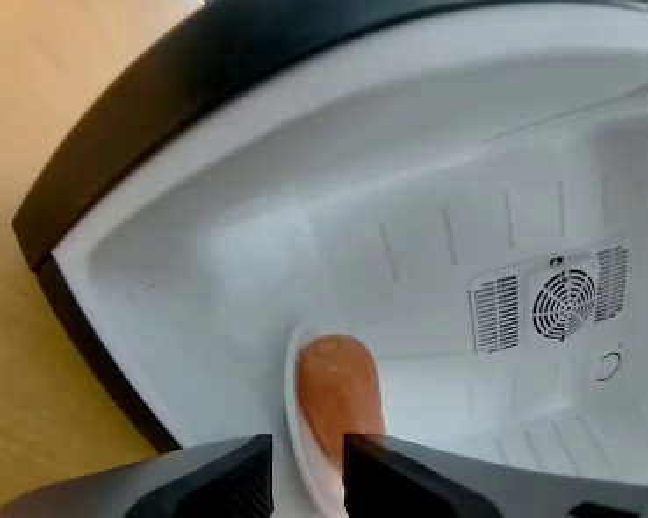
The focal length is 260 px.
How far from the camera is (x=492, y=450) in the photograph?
25.5 centimetres

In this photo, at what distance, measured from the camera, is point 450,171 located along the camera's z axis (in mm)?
226

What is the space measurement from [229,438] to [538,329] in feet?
1.048

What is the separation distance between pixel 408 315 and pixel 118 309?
0.258 meters

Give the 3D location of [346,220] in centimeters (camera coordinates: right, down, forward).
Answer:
(2.2, -3.7, 25.3)

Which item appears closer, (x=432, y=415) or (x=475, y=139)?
(x=475, y=139)

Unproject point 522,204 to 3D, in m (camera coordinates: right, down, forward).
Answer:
(0.185, -0.057, 0.221)

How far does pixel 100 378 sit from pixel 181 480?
2.08 inches

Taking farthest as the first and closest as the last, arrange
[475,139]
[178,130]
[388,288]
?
[388,288] → [475,139] → [178,130]

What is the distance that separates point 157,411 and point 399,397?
303mm

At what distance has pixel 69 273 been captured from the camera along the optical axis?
61mm

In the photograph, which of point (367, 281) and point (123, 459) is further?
point (367, 281)

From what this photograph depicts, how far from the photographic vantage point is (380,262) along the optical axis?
0.851 ft

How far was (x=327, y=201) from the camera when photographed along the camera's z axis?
0.250m

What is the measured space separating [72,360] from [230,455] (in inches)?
3.27

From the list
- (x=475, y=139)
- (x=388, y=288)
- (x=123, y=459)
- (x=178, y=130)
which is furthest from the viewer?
(x=388, y=288)

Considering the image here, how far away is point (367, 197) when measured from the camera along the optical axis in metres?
0.245

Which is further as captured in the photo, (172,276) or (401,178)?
(401,178)

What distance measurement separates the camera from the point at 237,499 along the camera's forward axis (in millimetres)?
61

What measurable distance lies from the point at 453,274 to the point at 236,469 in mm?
250

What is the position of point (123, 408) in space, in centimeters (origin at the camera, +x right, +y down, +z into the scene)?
(-7.8, 5.5, 7.6)

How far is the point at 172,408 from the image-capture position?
0.077 meters

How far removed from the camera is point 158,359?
0.077 meters
